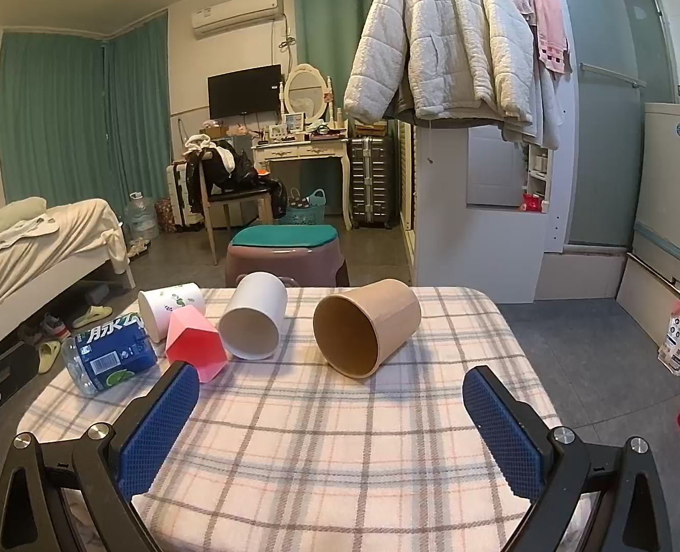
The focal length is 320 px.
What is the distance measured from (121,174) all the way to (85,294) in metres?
2.310

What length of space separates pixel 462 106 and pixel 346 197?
5.030 ft

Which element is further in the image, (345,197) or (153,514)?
(345,197)

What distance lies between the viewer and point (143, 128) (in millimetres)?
2780

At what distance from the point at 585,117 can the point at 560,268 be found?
732 millimetres

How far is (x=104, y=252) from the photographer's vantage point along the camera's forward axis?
142.3cm

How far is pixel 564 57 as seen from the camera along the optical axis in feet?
2.667

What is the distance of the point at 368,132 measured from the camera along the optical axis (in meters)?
2.186

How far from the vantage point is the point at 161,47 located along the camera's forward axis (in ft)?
7.734

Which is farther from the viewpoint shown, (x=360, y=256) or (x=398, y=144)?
(x=398, y=144)

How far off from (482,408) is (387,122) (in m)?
2.423

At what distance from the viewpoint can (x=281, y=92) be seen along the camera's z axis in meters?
2.403

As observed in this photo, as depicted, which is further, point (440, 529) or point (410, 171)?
point (410, 171)

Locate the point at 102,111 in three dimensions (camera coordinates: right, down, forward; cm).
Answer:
(-278.1, -193.6, 258.3)

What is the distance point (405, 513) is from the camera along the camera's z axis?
0.572 feet

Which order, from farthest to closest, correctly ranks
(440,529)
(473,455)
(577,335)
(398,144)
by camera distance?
(398,144) → (577,335) → (473,455) → (440,529)

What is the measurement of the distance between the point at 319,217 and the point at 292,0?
2134 millimetres

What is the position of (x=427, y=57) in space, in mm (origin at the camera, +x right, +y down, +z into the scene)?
(274, -672, 788)

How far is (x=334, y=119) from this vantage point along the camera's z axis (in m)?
2.431

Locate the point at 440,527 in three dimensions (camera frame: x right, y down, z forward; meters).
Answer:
(0.070, 0.172, 0.160)

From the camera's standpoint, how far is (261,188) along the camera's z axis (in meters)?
1.815

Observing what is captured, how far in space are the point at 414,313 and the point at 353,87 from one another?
0.808m

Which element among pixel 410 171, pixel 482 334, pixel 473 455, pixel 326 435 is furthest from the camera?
pixel 410 171
